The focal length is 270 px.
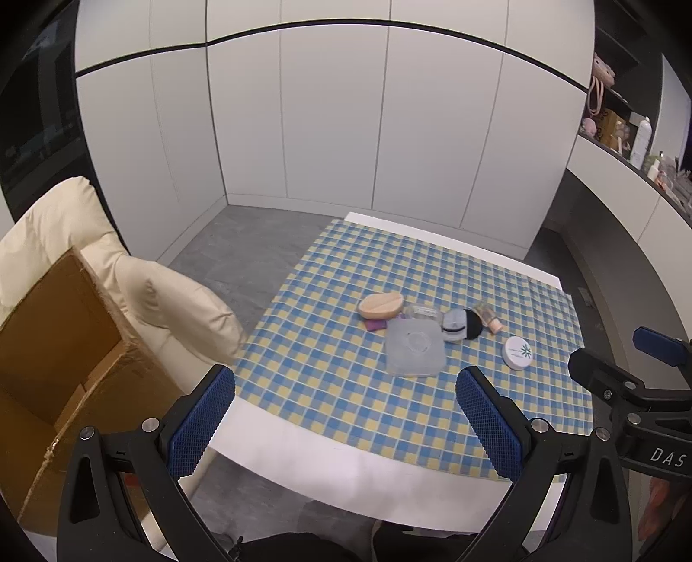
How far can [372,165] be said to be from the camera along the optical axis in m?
1.148

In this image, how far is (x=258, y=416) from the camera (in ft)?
0.957

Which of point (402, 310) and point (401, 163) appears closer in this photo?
point (402, 310)

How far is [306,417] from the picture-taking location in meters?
0.295

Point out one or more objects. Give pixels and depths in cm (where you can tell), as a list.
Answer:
- peach oval sponge [382, 305]: 37.7 cm
- frosted square lid [415, 346]: 34.1 cm
- white round compact [518, 352]: 34.3 cm
- cream armchair [143, 285]: 34.5 cm
- cardboard box [65, 355]

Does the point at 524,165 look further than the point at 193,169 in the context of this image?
No

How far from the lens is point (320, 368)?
1.122 ft

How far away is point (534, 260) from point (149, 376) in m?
1.717

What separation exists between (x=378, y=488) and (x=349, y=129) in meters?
1.244

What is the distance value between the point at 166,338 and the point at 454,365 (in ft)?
1.604

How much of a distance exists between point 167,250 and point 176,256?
0.076m

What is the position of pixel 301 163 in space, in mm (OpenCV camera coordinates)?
(-215, -653, 1219)

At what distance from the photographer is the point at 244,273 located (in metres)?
1.110

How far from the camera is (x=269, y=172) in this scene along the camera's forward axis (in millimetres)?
1291

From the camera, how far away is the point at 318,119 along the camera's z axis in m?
1.027

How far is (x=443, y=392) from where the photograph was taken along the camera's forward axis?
321 millimetres

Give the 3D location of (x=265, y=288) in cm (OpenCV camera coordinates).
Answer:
(-32.3, -1.6, 105.4)

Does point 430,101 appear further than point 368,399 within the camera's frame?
Yes
